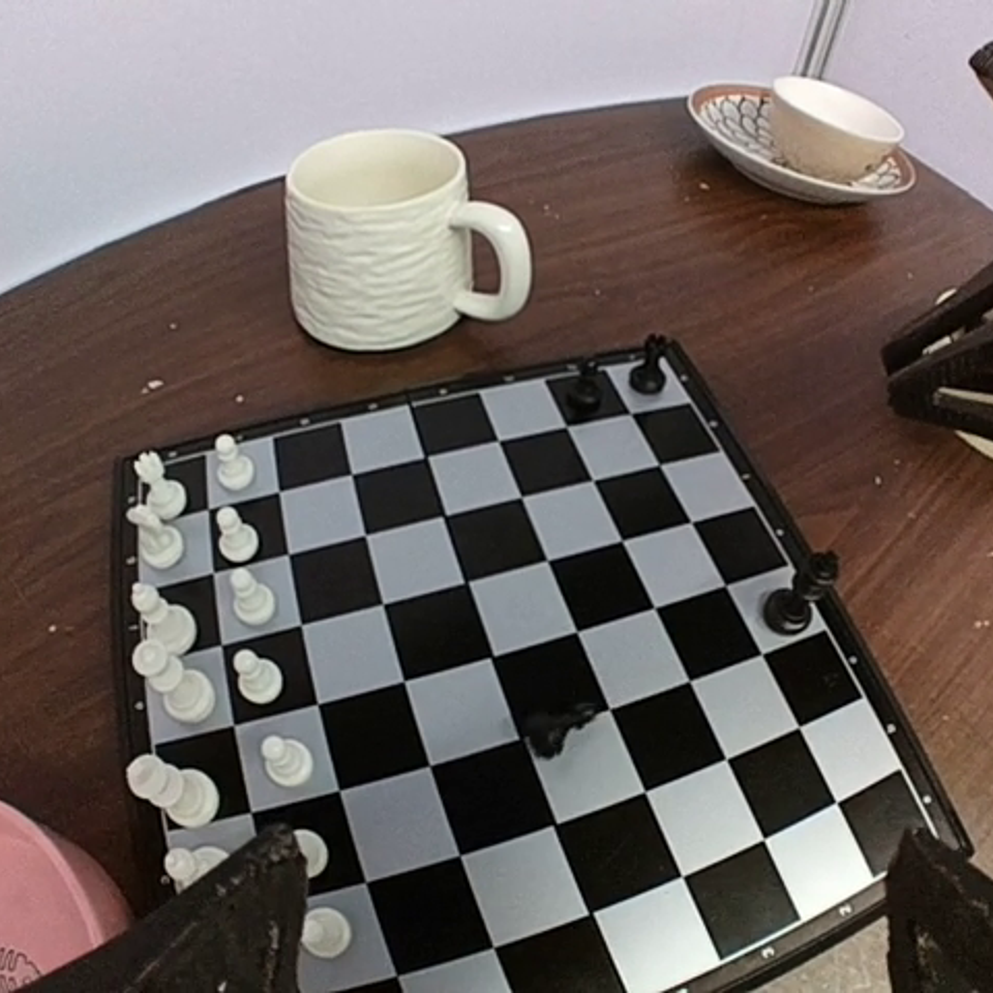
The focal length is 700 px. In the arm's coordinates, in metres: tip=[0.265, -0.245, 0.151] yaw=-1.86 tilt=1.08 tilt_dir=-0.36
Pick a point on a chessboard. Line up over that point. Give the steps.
Chessboard: pixel (569, 774)
Spot straight below the gripper: (543, 926)
Offset right in the image ≈ 0.007 m
Offset up in the image ≈ 0.051 m
Image right, in the arm's axes = (cos(yaw), sin(yaw)) = (cos(-1.86), sin(-1.86)) = (-0.285, -0.958)
Image up, in the arm's axes = (-sin(yaw), cos(yaw)) = (0.958, -0.285)
Move = offset right · image right + offset up · image up = 0.007 · (-0.285, -0.958) + 0.051 · (0.958, -0.285) = (0.047, -0.021) m
Target = tip + move = (0.265, -0.245) + (0.047, -0.021) = (0.312, -0.266) m
Distance to move = √(0.047² + (-0.021)²) = 0.051 m
Lined up to begin with (within 0.02 m)? 0.051 ≥ 0.02, so no
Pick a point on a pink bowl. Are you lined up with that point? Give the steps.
Pink bowl: pixel (42, 909)
Spot straight below the gripper: (543, 926)
Offset right in the image ≈ -0.176 m
Offset up in the image ≈ -0.026 m (measured parallel to the ground, though from here the point appears above the landing spot)
Image right, in the arm's axes = (cos(yaw), sin(yaw)) = (cos(-1.86), sin(-1.86)) = (-0.285, -0.958)
Image up, in the arm's axes = (-sin(yaw), cos(yaw)) = (0.958, -0.285)
Move = offset right · image right + offset up · image up = -0.176 · (-0.285, -0.958) + (-0.026) · (0.958, -0.285) = (0.025, 0.176) m
Target = tip + move = (0.265, -0.245) + (0.025, 0.176) = (0.290, -0.069) m
Distance to move = √(0.025² + 0.176²) = 0.178 m
Lined up (within 0.02 m)? 0.178 ≥ 0.02, so no
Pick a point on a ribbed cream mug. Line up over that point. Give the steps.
Ribbed cream mug: pixel (381, 216)
Spot straight below the gripper: (543, 926)
Offset right in the image ≈ -0.092 m
Offset up in the image ≈ 0.261 m
Image right, in the arm's axes = (cos(yaw), sin(yaw)) = (cos(-1.86), sin(-1.86)) = (-0.285, -0.958)
Image up, in the arm's axes = (-sin(yaw), cos(yaw)) = (0.958, -0.285)
Move = offset right · image right + offset up · image up = -0.092 · (-0.285, -0.958) + 0.261 · (0.958, -0.285) = (0.276, 0.014) m
Target = tip + move = (0.265, -0.245) + (0.276, 0.014) = (0.541, -0.231) m
Distance to move = √(0.276² + 0.014²) = 0.276 m
Lined up to begin with (within 0.02 m)? 0.276 ≥ 0.02, so no
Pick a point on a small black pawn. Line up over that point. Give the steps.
Small black pawn: pixel (787, 611)
Spot straight below the gripper: (543, 926)
Offset right in the image ≈ 0.087 m
Offset up in the image ≈ 0.114 m
Image right, in the arm's axes = (cos(yaw), sin(yaw)) = (cos(-1.86), sin(-1.86)) = (-0.285, -0.958)
Image up, in the arm's axes = (-sin(yaw), cos(yaw)) = (0.958, -0.285)
Move = offset right · image right + offset up · image up = 0.087 · (-0.285, -0.958) + 0.114 · (0.958, -0.285) = (0.084, -0.116) m
Target = tip + move = (0.265, -0.245) + (0.084, -0.116) = (0.349, -0.361) m
Distance to move = √(0.084² + (-0.116)²) = 0.143 m
Lined up to begin with (within 0.02 m)? 0.143 ≥ 0.02, so no
